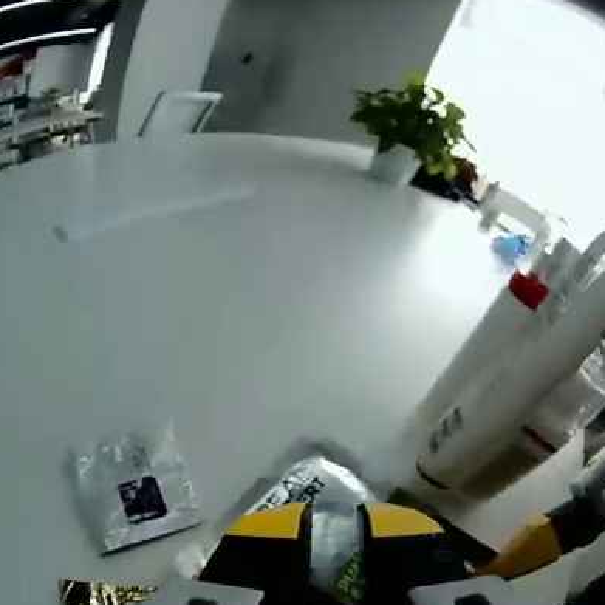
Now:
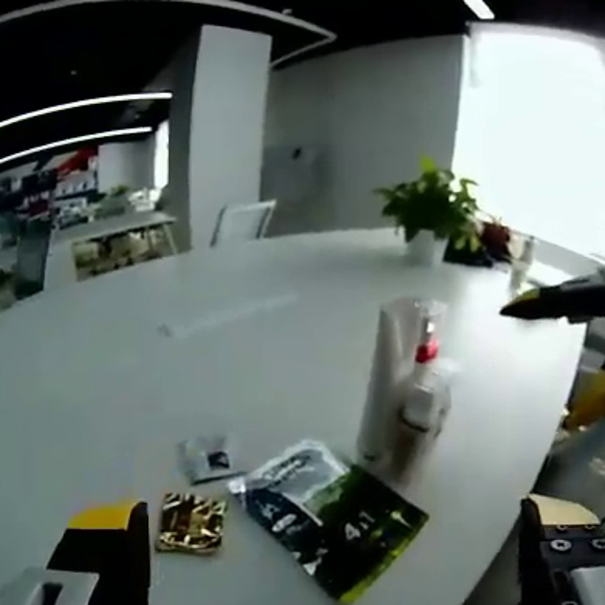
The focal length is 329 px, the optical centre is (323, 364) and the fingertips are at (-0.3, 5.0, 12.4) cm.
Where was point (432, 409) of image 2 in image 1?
[579, 417]
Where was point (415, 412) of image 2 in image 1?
[555, 421]
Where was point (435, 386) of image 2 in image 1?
[594, 379]
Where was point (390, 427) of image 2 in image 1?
[496, 435]
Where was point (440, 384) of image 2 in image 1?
[599, 379]
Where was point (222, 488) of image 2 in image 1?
[161, 563]
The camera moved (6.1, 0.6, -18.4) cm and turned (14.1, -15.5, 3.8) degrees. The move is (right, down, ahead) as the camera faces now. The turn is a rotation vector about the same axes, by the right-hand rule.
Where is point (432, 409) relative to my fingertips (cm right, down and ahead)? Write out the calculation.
Same point in image 1: (579, 417)
Lens distortion: too large to triangulate
Depth: about 25.8 cm
Right of the camera: about 8.9 cm
Down from the camera: about 3.7 cm
Offset = (right, down, depth) - fingertips = (8.9, 3.7, 25.8) - (-0.3, 5.0, 12.4) = (9.2, -1.3, 13.4) cm
Between the fingers? no
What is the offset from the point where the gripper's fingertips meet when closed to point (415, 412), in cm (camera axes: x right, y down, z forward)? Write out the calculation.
Same point in image 1: (555, 421)
Lens distortion: too large to triangulate
Depth: about 26.3 cm
Right of the camera: about 7.6 cm
Down from the camera: about 4.0 cm
Offset = (right, down, depth) - fingertips = (7.6, 4.0, 26.3) - (-0.3, 5.0, 12.4) = (7.9, -1.0, 13.9) cm
Between the fingers? no
